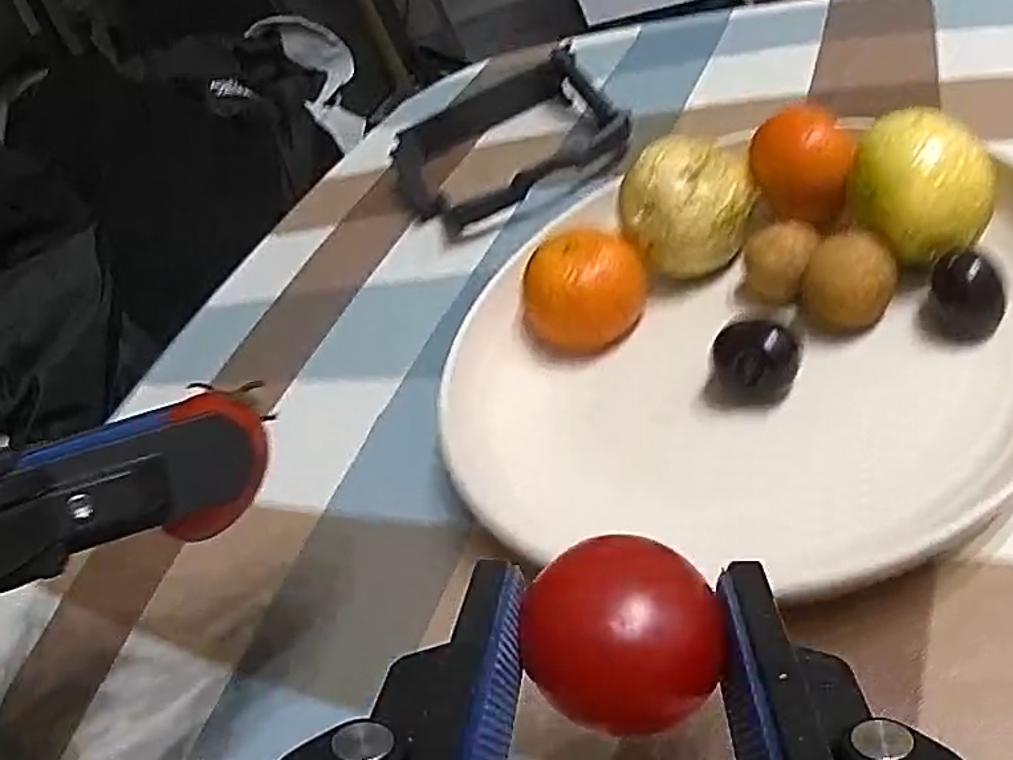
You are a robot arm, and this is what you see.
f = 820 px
If the red tomato @ (618, 625) and the small brown round fruit @ (846, 284) swapped places, would the red tomato @ (618, 625) look smaller to the camera afterward? Format: JSON
Answer: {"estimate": "yes"}
Reading the photo as a north-up map, which of the small brown round fruit @ (846, 284) or the red tomato @ (618, 625) would you reach first when walking in from its southern edge? Format: JSON
Answer: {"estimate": "the red tomato"}
In the camera image, which one lacks the other on its right side: the red tomato @ (618, 625) or the small brown round fruit @ (846, 284)? Format: JSON
Answer: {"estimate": "the small brown round fruit"}
Suppose the photo is turned upside down. Does the red tomato @ (618, 625) end up nearer the top than the small brown round fruit @ (846, 284)? Format: JSON
Answer: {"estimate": "yes"}
Would the small brown round fruit @ (846, 284) need a longer hook than the red tomato @ (618, 625) to pull it in to the camera? Format: JSON
Answer: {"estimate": "yes"}
Scanning this image left to right, as in English, would you reach the small brown round fruit @ (846, 284) before or after the centre? Format: JSON
Answer: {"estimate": "after"}
